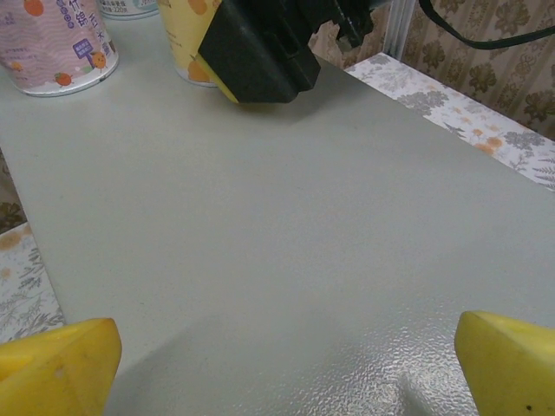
Prompt: In end-effector terms, how much left/right and up/down until the tool tip points at the pink-labelled can at (x=56, y=45)?
Response: 142 mm to the left and 72 mm up, then it's aligned.

Prompt: Moving forward 70 mm along where it's aimed, does the hand stay short of the pink-labelled can at (x=56, y=45)? Answer yes or no.
Response: yes

